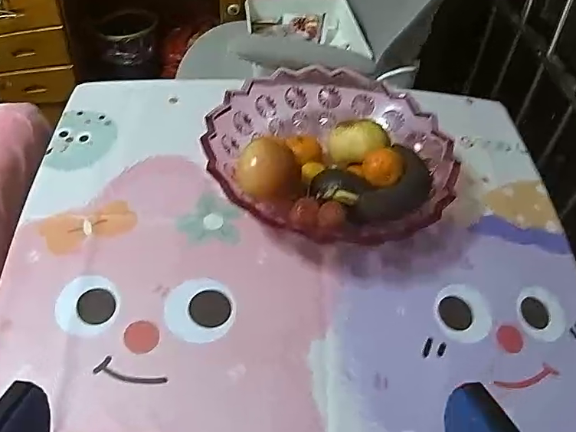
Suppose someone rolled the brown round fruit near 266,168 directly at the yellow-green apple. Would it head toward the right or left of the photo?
Right

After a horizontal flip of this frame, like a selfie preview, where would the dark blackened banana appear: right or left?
Left

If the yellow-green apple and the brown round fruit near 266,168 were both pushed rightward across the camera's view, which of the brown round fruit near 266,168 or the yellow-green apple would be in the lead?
The yellow-green apple

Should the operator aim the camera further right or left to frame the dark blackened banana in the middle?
Right

